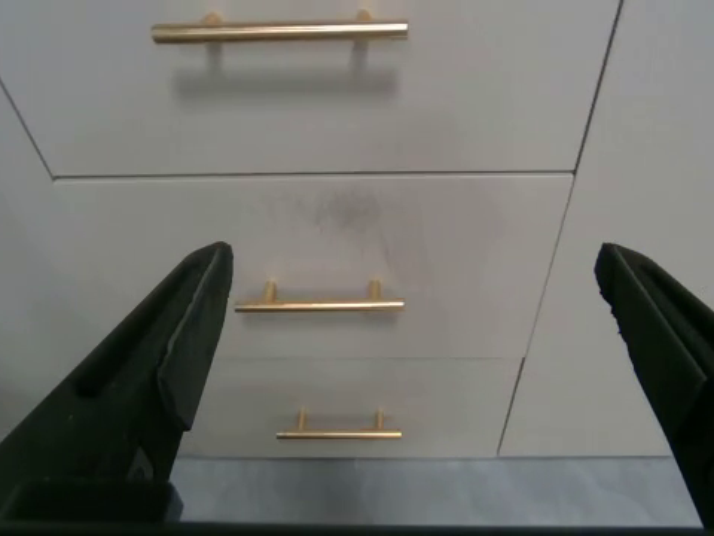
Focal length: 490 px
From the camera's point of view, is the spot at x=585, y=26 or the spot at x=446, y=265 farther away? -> The spot at x=446, y=265
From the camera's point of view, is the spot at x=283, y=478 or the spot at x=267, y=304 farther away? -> The spot at x=283, y=478
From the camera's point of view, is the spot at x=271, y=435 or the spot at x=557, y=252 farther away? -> The spot at x=271, y=435
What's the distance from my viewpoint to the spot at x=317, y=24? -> 27 cm
